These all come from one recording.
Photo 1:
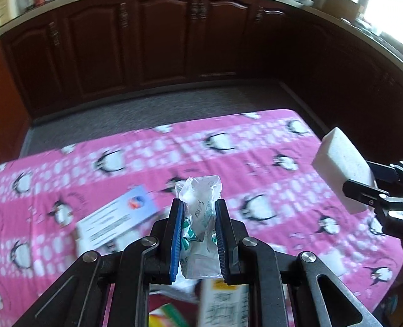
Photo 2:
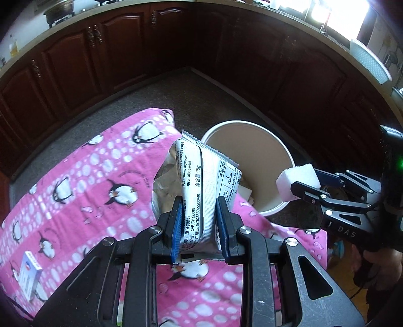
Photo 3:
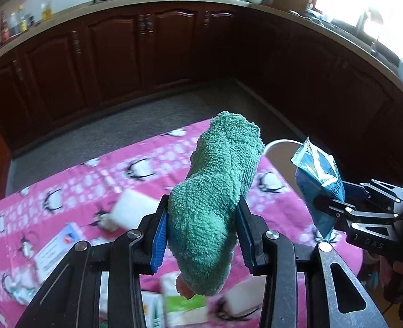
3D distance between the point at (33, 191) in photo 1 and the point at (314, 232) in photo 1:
47 cm.
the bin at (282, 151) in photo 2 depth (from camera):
40 cm.
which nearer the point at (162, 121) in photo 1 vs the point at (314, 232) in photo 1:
The point at (314, 232) in photo 1.
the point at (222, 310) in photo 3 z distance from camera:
19 cm.
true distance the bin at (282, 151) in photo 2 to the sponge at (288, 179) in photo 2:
26 cm.
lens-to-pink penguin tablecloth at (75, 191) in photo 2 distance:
19 cm.
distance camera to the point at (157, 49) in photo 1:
99 cm.
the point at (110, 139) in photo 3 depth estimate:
105 cm.
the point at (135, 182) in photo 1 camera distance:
28 cm.
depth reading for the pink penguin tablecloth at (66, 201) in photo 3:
26 cm.
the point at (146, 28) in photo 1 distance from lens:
85 cm.
